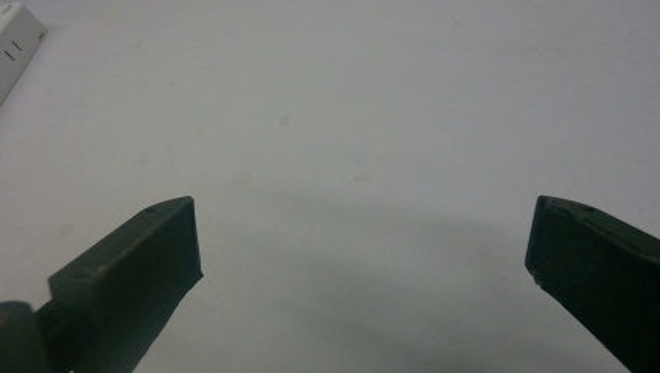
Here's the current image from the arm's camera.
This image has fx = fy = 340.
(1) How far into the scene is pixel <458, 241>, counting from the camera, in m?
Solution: From where the picture was taken, pixel <458, 241> is about 0.142 m away.
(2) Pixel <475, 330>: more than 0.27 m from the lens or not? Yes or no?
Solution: no
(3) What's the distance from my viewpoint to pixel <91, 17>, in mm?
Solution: The depth of pixel <91, 17> is 309 mm.
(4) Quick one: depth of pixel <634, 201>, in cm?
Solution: The camera is separated from pixel <634, 201> by 14.4 cm.
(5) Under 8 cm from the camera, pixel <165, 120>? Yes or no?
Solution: no
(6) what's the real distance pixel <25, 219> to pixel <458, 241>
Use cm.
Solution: Measured point to point, pixel <25, 219> and pixel <458, 241> are 20.9 cm apart.
